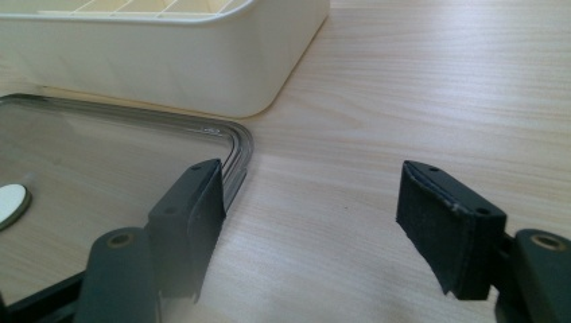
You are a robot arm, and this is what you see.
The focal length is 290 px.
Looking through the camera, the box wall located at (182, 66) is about 184 mm away.
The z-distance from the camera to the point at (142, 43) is 179 mm.
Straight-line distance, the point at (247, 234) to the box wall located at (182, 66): 112 mm.
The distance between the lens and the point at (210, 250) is 83 mm.
